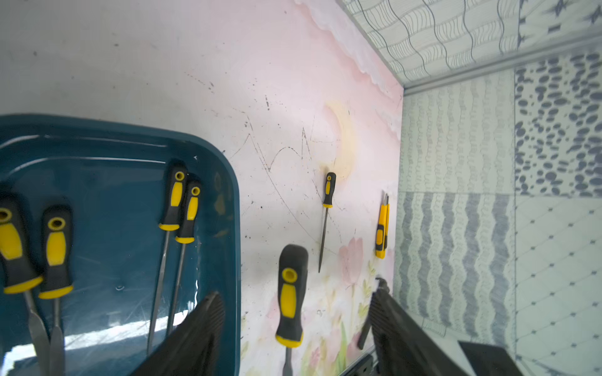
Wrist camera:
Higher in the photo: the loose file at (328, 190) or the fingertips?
the loose file at (328, 190)
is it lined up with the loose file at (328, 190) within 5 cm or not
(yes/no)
no
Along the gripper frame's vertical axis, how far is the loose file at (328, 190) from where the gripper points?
9.9 cm down
